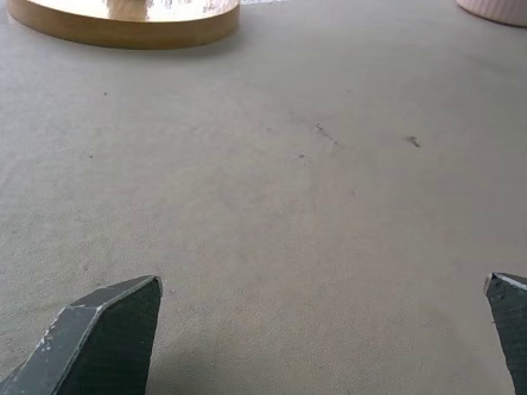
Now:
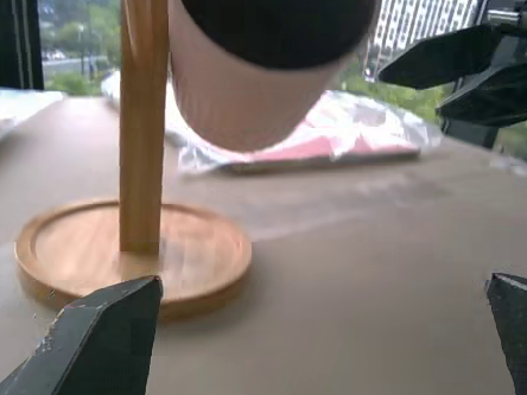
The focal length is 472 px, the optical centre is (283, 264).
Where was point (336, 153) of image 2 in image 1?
out of view
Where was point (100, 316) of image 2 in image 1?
on the gripper
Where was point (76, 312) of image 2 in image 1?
on the gripper
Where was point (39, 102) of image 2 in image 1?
out of view
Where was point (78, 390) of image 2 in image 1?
on the gripper
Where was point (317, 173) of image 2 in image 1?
out of view
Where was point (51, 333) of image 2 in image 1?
on the gripper
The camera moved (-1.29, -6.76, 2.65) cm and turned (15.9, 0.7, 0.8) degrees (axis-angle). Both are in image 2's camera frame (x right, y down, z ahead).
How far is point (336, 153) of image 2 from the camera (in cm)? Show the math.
Match in image 1: out of view, so can't triangulate
Depth by eye ≈ 54.1 cm
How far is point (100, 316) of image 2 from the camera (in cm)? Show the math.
Match in image 1: it moves with the camera, so can't triangulate
Depth by eye ≈ 7.1 cm
